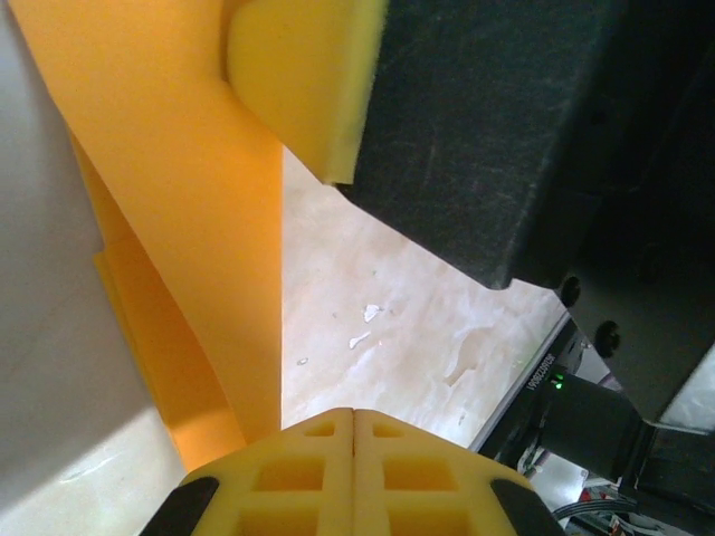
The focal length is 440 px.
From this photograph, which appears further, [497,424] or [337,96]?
[497,424]

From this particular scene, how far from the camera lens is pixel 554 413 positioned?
0.318m

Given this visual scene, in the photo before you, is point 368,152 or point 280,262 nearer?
point 368,152

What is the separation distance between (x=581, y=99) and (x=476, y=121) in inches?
0.59

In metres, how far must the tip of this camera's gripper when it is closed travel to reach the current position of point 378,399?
0.078

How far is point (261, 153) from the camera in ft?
0.329

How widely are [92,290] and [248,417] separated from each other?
4.9 centimetres

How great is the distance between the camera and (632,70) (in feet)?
0.213

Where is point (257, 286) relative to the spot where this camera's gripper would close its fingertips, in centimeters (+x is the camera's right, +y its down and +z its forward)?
(-2.4, -3.1, 1.5)

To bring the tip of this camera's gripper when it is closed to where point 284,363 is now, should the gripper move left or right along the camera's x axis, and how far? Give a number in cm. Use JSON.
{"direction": "left", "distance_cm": 2.0}

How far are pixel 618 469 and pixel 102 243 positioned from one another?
33.8 cm

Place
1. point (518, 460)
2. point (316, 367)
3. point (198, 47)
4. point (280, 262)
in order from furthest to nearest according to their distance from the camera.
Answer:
point (518, 460)
point (316, 367)
point (280, 262)
point (198, 47)

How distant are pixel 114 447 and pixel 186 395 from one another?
17 millimetres

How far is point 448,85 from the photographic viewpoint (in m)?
0.065

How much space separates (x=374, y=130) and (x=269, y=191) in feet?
0.139

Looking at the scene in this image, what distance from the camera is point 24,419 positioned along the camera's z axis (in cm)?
7.8

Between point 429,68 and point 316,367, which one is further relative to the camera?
point 316,367

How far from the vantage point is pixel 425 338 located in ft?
0.610

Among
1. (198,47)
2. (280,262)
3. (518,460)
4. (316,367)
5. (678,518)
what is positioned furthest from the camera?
(518,460)

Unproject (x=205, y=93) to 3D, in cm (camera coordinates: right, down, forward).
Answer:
(-2.9, -3.6, 8.7)

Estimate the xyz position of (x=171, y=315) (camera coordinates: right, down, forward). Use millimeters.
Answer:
(-38, 9, 93)

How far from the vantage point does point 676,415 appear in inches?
2.48

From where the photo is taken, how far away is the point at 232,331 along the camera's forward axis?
0.348ft

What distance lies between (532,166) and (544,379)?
30.2cm

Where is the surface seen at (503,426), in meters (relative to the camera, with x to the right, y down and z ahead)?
(0.104, 0.104, 0.296)

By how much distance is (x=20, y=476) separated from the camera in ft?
0.263

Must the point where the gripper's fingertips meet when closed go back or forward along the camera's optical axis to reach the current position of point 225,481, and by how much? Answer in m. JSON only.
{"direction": "back", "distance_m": 0.030}
